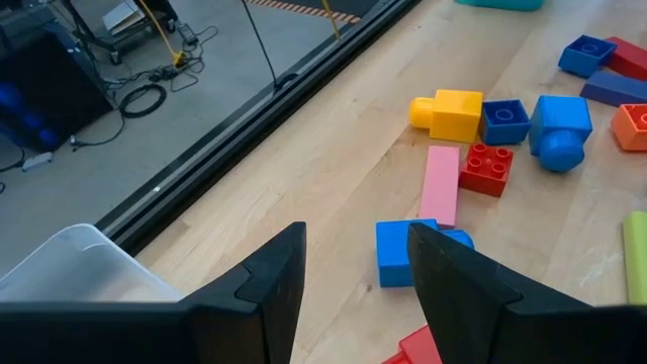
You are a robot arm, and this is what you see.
distance from fingertips to the blue square block at 587,54 - 33 cm
fingertips to the small red block at 488,161 along approach axis - 14 cm
fingertip plane to the pink bar - 14 cm
the blue brick at 612,89 above/below tool axis (wrist cam) - Up: 4 cm
tool tip to the blue brick at 612,89 along axis - 19 cm
